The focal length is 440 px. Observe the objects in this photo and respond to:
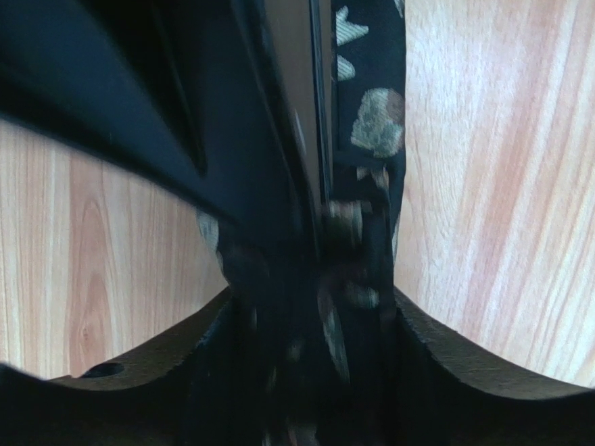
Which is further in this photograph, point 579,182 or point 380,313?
point 579,182

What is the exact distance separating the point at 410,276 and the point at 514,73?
7.4cm

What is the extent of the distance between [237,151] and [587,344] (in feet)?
0.474

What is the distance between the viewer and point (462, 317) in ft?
0.500

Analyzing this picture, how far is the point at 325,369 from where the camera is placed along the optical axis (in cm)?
11.0

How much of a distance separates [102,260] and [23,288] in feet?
0.110

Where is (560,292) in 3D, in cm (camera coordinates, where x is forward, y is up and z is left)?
(14.8, -2.4, -9.2)

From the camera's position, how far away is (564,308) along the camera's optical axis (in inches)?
5.85

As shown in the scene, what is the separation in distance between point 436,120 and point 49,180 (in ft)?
0.439

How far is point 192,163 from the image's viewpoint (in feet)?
0.277

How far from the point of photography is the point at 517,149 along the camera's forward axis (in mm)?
141

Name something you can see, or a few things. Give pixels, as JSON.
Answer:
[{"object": "tie", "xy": [370, 119]}]

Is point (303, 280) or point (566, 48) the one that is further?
point (566, 48)

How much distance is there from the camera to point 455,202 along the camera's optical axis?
0.145 metres

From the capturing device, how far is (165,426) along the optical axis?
0.064 metres

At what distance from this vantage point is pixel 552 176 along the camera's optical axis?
141 millimetres

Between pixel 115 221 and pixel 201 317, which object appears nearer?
pixel 201 317

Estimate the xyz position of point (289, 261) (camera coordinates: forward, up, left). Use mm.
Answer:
(107, -9, 2)
